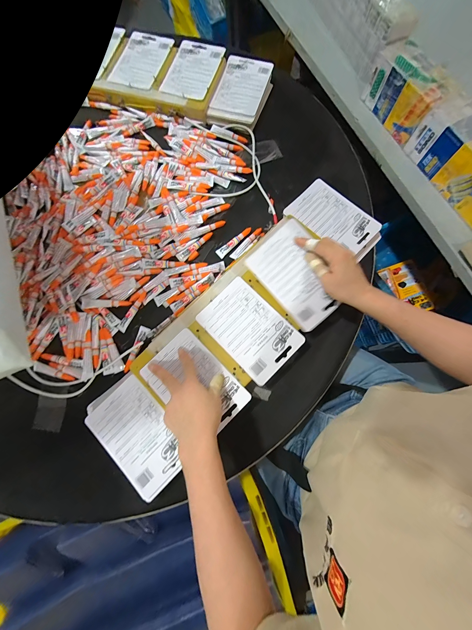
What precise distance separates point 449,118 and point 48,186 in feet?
2.651

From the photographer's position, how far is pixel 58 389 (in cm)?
44.5

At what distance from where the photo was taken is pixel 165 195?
0.509 meters

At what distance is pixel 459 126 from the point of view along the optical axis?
0.436 meters

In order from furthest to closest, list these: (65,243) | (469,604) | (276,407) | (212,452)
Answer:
(65,243) → (276,407) → (212,452) → (469,604)

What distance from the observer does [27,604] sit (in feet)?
1.477

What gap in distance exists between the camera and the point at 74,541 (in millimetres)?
441

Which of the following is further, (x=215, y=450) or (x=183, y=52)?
(x=183, y=52)

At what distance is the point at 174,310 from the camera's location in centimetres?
46.7

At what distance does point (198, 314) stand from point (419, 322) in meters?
0.336

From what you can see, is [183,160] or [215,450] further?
[183,160]

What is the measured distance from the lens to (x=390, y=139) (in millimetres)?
547

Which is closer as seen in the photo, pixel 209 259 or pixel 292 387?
pixel 292 387

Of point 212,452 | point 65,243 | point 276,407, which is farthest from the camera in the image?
point 65,243

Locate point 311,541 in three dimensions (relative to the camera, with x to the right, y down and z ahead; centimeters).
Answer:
(7.6, 22.9, 24.5)

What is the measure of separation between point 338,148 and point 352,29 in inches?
10.96

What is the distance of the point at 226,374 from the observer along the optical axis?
40.4 cm

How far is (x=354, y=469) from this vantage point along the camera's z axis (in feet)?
0.708

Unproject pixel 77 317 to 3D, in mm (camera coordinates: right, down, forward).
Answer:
(-303, 4, 463)

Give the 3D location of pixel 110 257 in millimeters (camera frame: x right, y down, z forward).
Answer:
(-248, -113, 478)

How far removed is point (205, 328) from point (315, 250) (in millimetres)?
223

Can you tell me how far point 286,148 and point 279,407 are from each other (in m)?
0.557

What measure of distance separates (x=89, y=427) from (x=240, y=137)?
0.664 m
